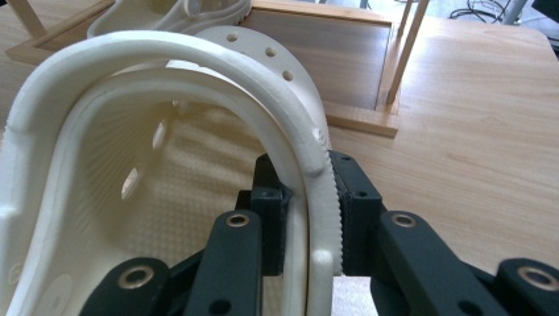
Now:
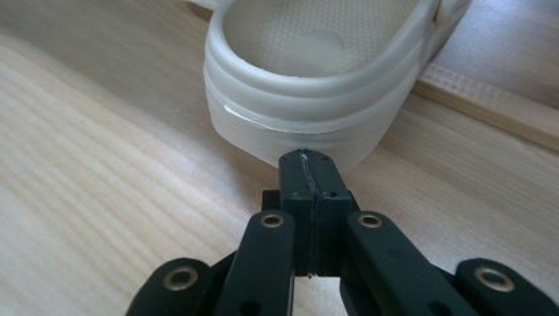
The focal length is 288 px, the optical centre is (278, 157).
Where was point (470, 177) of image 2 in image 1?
hidden
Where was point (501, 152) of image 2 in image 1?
[329, 136]
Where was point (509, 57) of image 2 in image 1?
[333, 82]
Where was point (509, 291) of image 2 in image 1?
on the gripper
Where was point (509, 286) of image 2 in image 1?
on the gripper
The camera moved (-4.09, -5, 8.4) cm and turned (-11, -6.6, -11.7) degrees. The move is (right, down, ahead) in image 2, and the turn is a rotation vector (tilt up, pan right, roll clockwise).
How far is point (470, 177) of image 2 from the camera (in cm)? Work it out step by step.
Same point in image 1: hidden, so can't triangulate
Depth by eye ~ 14.9 cm
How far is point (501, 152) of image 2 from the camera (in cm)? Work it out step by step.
Same point in image 1: (329, 136)
Lens distortion: small
With the camera's turn undone = (329, 136) rotated by (11, 6.6, 11.7) degrees = (375, 93)
Parallax in x = 375 - 501 = -126 px
Pixels from centre = 375 - 278 = 97 px
Depth = (focal length * move right - pixels from centre * move ahead) / parallax = (288 * (-4.09) - 97 * 8.4) / (-126) = (-1177.92 - 814.8) / (-126) = -1992.72 / (-126) = 15.8 cm
